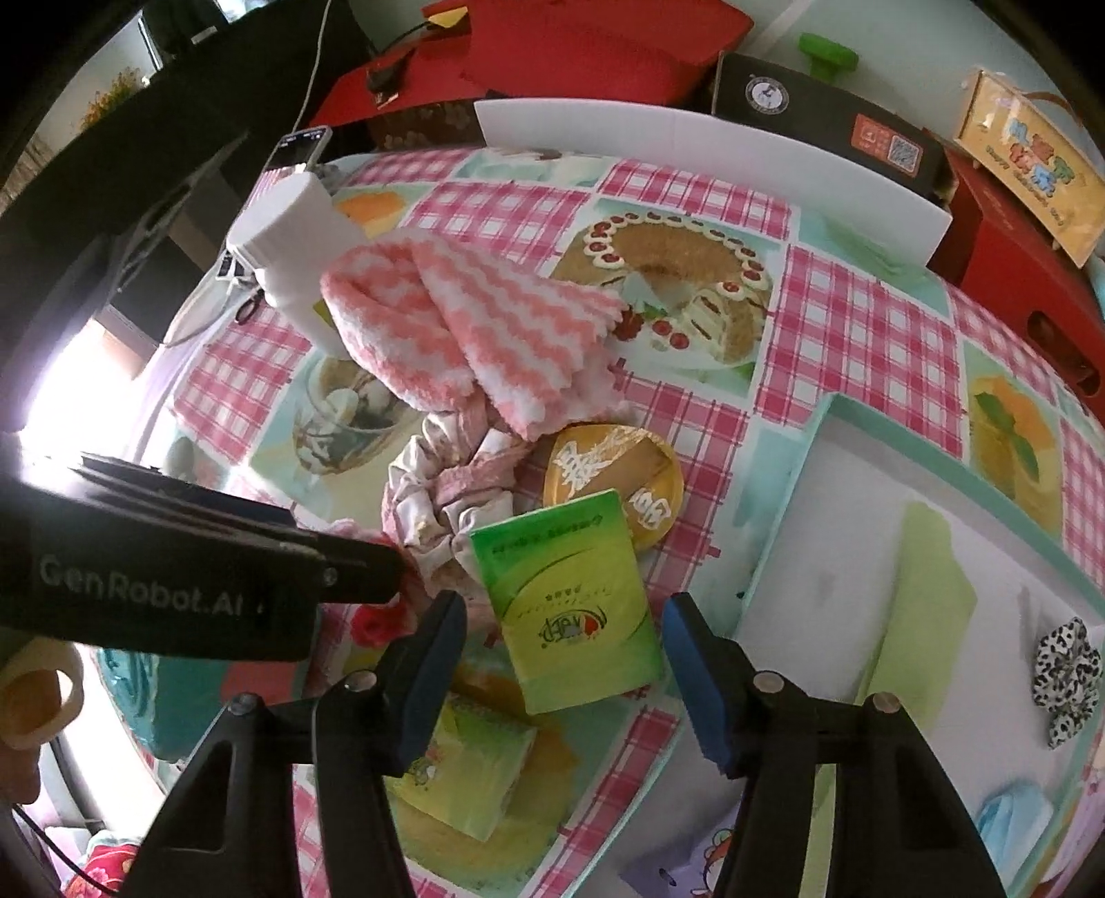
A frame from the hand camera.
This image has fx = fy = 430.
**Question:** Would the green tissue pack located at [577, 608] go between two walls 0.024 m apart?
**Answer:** no

